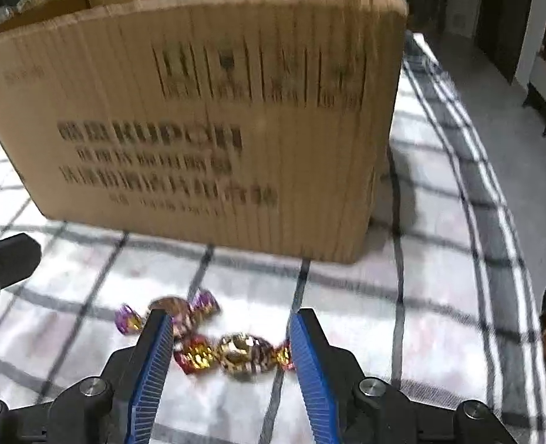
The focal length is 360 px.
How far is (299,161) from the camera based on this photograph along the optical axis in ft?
0.52

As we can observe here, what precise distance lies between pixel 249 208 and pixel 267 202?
0.01 m

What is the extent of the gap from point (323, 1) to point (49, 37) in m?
0.12

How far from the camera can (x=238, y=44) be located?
12.1 cm

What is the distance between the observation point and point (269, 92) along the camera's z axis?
0.14m

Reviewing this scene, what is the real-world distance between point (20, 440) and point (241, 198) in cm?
15.0

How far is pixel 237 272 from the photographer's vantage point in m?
0.21

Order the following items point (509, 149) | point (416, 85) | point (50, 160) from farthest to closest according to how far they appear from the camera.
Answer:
1. point (509, 149)
2. point (416, 85)
3. point (50, 160)

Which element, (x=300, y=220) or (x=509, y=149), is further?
(x=509, y=149)

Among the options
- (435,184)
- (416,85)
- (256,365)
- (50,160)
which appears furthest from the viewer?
(416,85)

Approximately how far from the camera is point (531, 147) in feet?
5.22

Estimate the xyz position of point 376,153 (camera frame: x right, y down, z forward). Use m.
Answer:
(0.045, -0.029, 0.150)

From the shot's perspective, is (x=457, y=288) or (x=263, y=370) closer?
(x=263, y=370)

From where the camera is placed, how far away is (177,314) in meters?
0.18

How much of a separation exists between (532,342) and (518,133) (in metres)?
2.04

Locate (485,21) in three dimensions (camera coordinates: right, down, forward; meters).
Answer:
(1.931, -1.730, 2.423)

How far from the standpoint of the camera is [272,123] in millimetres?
146

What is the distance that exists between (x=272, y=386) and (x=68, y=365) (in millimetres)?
114

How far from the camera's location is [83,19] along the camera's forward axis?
11.6 cm

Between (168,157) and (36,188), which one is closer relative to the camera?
(168,157)

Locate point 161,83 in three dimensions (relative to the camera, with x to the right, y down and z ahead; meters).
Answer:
(-0.045, -0.058, 0.138)

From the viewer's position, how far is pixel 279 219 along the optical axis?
193 mm

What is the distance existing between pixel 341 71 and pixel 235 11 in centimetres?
4.4
